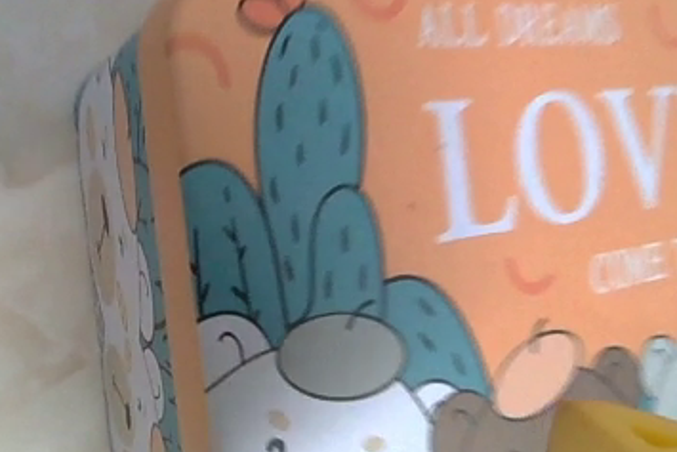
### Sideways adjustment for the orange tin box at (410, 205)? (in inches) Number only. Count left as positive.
-1.0

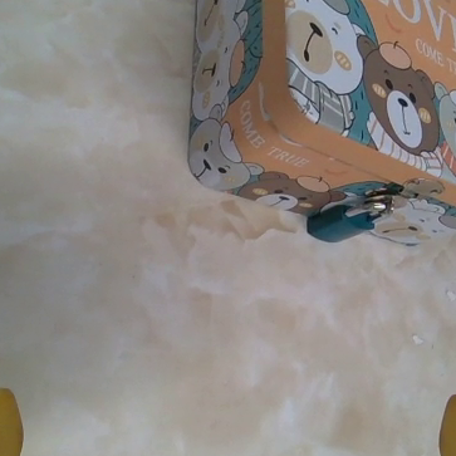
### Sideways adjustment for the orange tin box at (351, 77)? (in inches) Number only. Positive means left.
-1.8

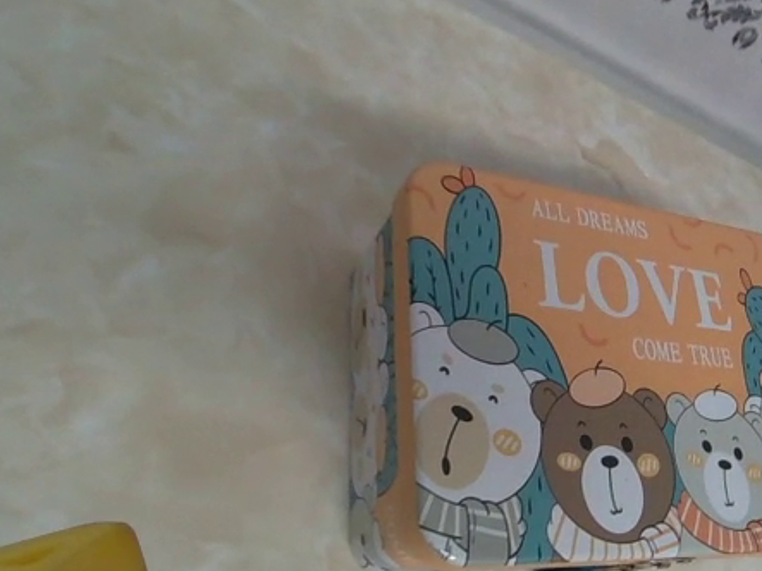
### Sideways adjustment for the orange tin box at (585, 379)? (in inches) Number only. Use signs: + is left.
-1.4

